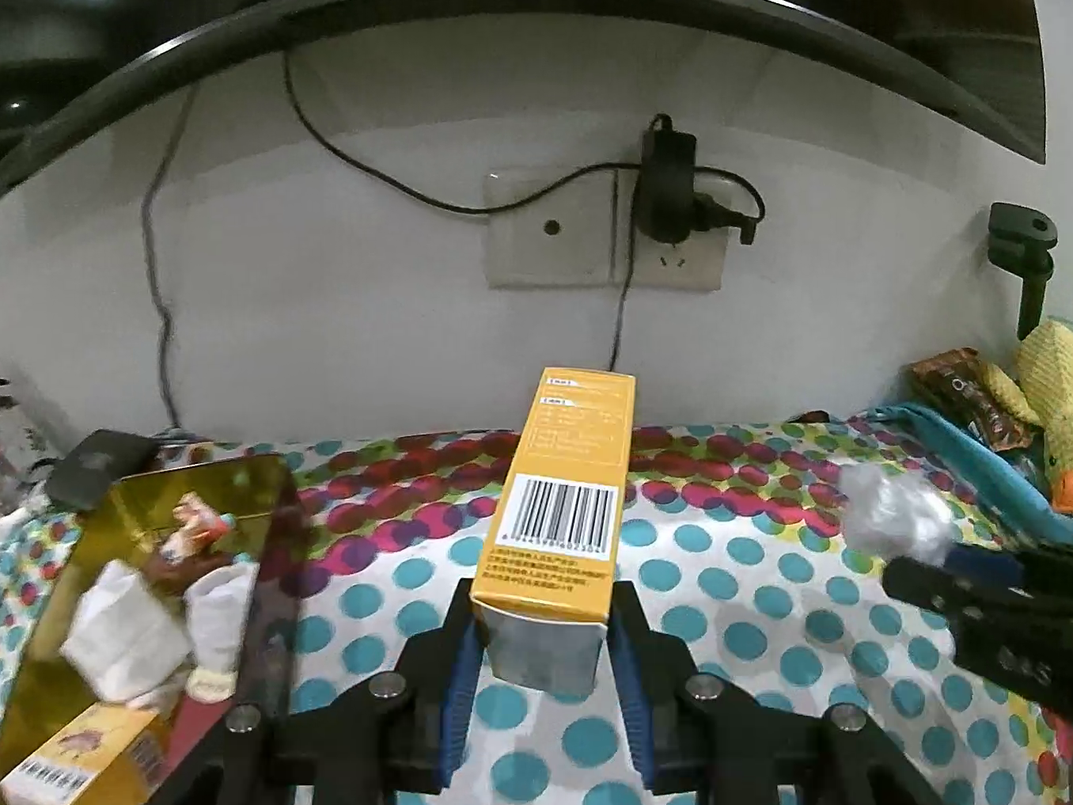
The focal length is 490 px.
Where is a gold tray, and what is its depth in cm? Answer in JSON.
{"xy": [132, 522], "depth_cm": 25.7}
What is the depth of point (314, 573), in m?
0.264
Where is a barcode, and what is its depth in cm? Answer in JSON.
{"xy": [567, 518], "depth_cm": 11.3}
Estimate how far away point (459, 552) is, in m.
0.282
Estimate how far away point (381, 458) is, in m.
0.361
